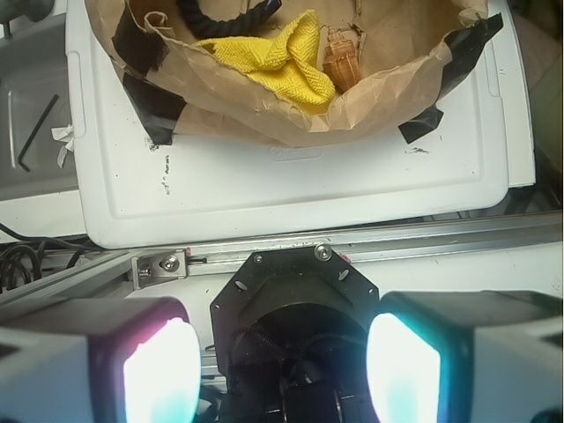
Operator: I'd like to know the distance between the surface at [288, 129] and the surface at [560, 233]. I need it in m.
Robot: 0.312 m
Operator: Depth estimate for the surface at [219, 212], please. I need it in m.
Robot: 0.284 m
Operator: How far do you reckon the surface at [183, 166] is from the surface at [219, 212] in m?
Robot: 0.058 m
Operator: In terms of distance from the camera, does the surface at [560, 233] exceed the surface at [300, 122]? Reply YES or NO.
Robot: YES
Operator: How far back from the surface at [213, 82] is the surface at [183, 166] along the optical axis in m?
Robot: 0.131 m
